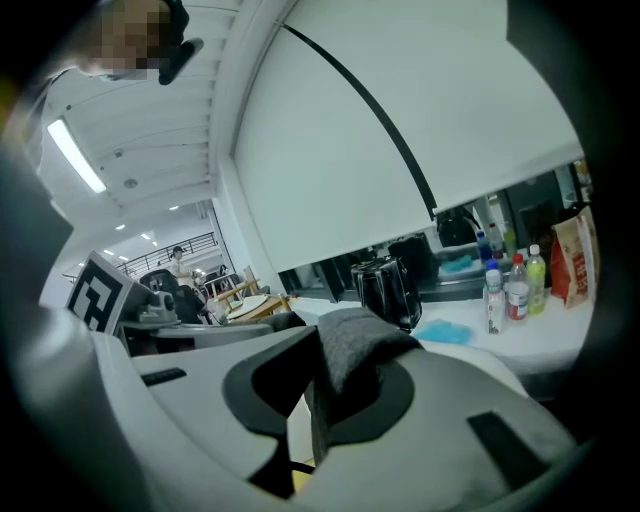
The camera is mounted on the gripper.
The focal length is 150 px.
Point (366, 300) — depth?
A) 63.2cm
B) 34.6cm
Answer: A) 63.2cm
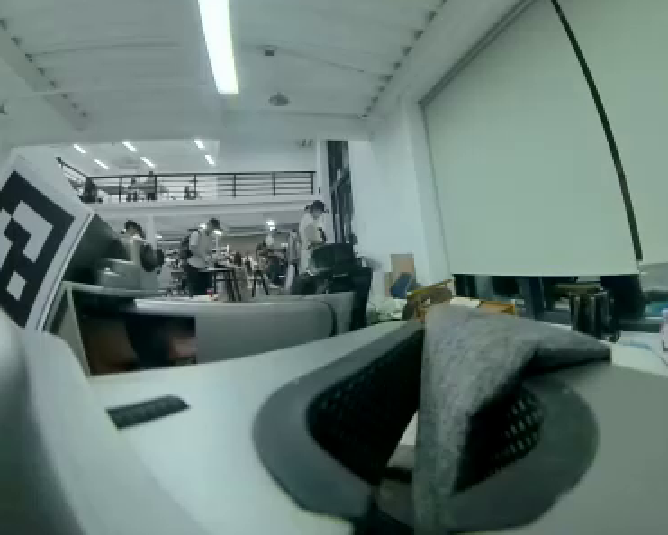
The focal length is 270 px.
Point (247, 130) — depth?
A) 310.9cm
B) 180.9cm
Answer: A) 310.9cm
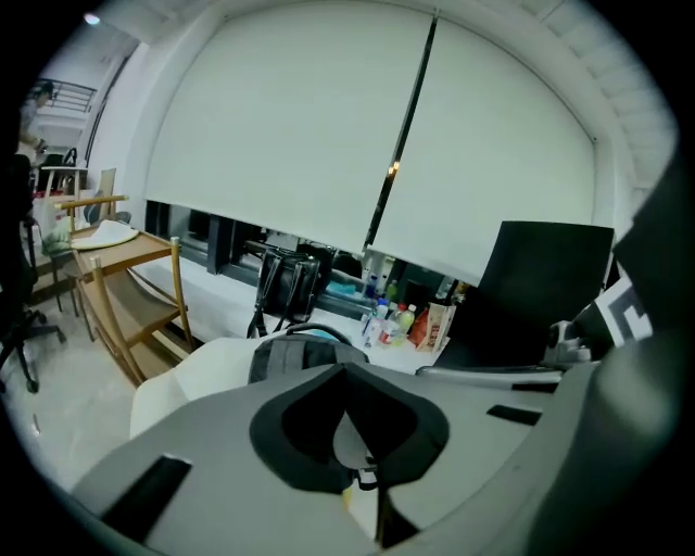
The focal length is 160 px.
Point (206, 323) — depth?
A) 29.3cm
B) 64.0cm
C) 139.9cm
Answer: B) 64.0cm
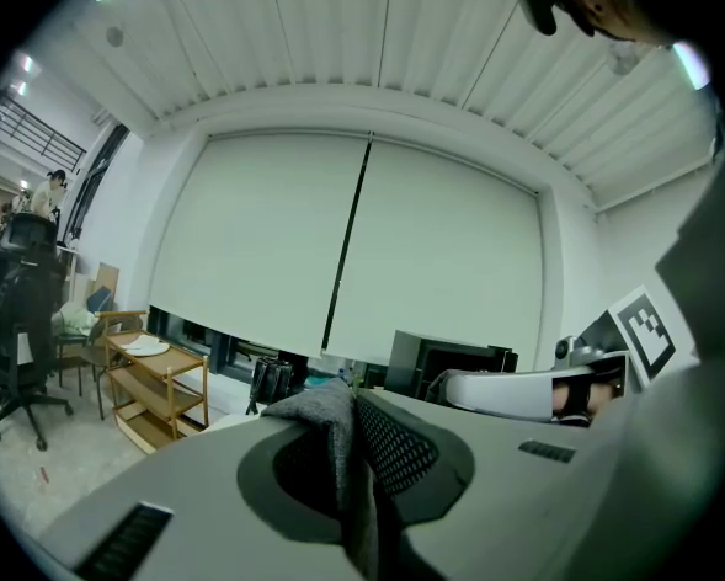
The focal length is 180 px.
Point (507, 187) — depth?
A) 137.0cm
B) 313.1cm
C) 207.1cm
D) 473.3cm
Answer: A) 137.0cm
